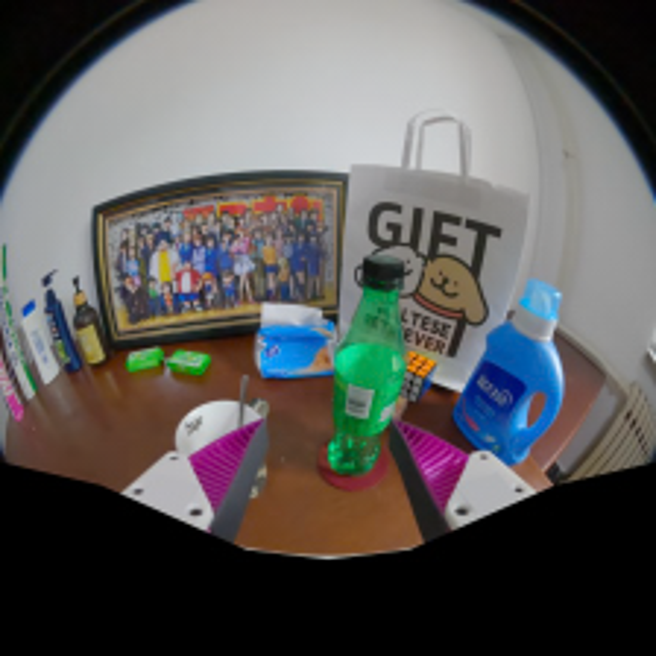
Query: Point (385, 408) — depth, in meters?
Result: Roughly 0.21 m.
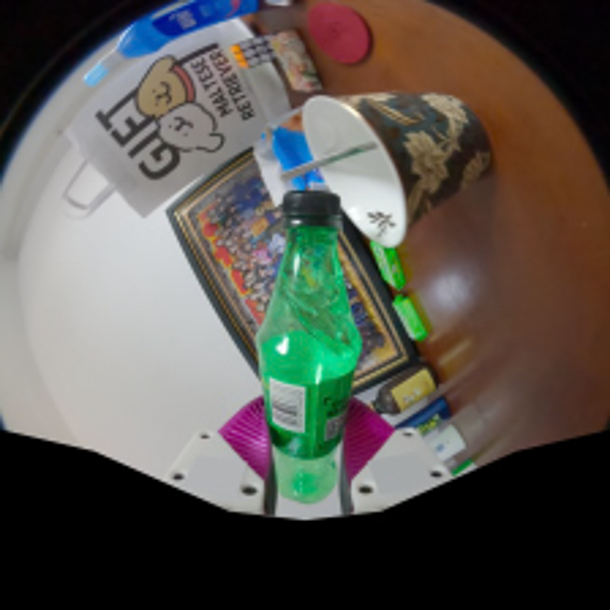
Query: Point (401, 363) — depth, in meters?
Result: Roughly 0.49 m.
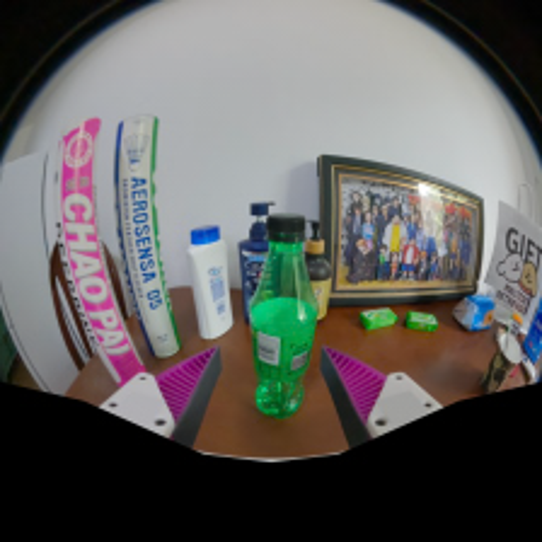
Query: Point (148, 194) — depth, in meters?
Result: Roughly 0.24 m.
